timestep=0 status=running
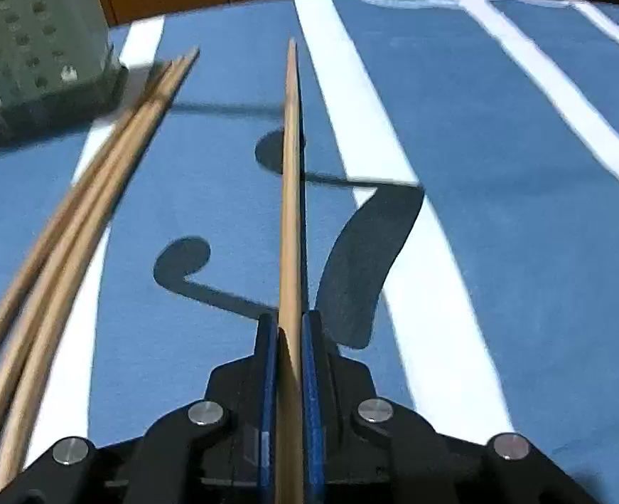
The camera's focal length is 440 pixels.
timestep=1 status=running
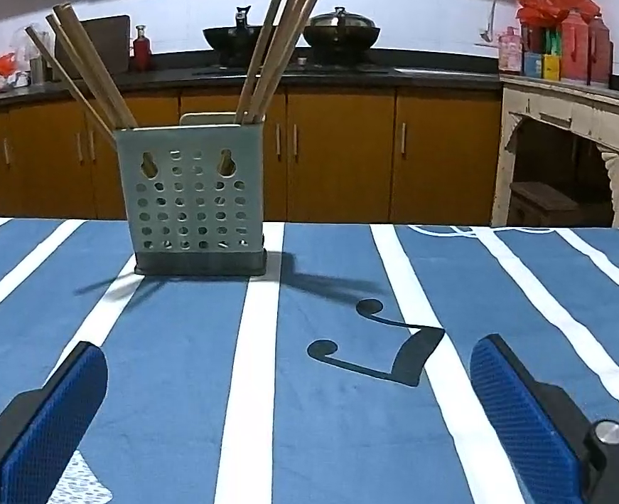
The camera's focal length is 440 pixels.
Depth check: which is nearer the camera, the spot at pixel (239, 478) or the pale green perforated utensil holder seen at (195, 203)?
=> spot at pixel (239, 478)
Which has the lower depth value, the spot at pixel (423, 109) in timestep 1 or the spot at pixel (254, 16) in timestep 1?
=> spot at pixel (423, 109) in timestep 1
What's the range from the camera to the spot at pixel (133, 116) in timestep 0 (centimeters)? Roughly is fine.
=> 22
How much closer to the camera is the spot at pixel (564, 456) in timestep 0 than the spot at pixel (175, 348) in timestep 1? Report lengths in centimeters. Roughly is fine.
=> 20
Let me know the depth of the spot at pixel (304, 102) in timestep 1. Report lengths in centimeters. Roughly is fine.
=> 144
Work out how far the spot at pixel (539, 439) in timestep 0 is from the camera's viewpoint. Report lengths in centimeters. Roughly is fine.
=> 11
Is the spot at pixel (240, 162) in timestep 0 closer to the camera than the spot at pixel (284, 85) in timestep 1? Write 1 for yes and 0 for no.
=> 1
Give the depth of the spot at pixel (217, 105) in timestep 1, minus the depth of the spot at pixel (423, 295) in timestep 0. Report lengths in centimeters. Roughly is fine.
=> 129
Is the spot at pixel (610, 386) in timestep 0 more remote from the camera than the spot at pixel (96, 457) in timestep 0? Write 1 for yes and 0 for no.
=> 1
